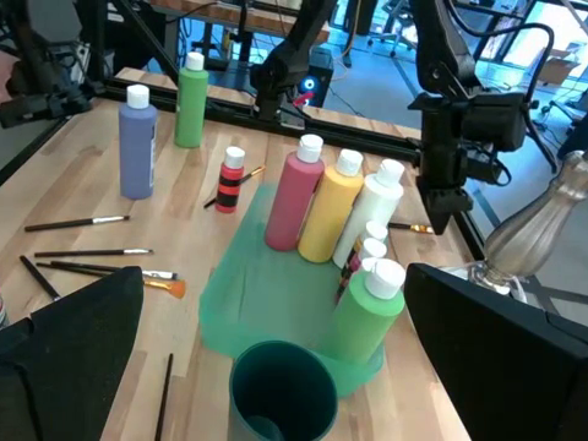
Quick one: lateral offset from the jaws to the yellow bottle near x=339, y=185 in m? Right by 0.099 m.
Quick one: lateral offset from the jaws to the pink paint bottle near x=304, y=167 in m? Right by 0.058 m.
Tell me how much farther the gripper must advance to line up with the yellow bottle near x=339, y=185. Give it in m. Around 0.360 m.
How far forward until the jaws are level with the pink paint bottle near x=304, y=167 in m? Around 0.371 m.
